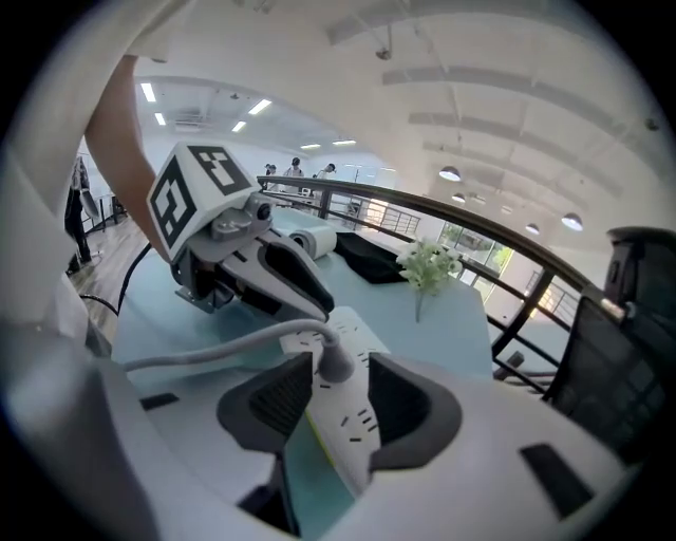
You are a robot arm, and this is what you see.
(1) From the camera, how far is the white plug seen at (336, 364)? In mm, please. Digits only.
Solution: 101
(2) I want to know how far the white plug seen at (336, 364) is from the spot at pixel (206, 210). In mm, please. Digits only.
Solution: 133
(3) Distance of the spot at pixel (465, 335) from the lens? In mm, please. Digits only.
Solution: 237
